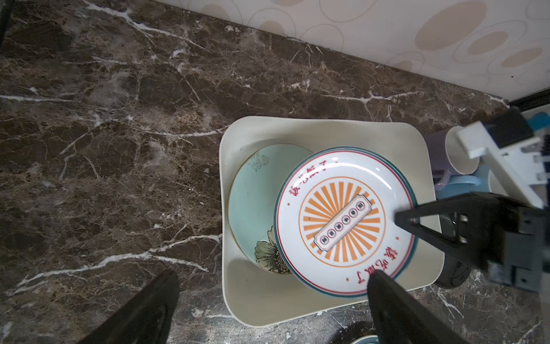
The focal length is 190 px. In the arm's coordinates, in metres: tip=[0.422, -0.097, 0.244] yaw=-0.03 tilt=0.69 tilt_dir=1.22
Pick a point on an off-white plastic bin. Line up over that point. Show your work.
Off-white plastic bin: at (266, 297)
Going straight down, the gripper lands at: (235, 234)
Gap right in the image ≈ 0.052 m
Gap up in the image ≈ -0.092 m
Image right, in the arm's axes = (cos(yaw), sin(yaw)) = (cos(-0.03), sin(-0.03)) = (1.000, -0.030)
Image up, in the arm's axes = (-sin(yaw), cos(yaw)) = (0.030, 1.000)
Move = gap right × image right + gap up × image up = 0.052 × (1.000, -0.030) + (-0.092) × (0.030, 1.000) = (0.049, -0.094) m
Target = tip + move = (0.422, -0.097) + (0.049, -0.094) = (0.471, -0.191) m
Length of the move = √(0.049² + (-0.094)²) = 0.106 m
Lined up before the move (within 0.02 m)? 0.106 ≥ 0.02, so no
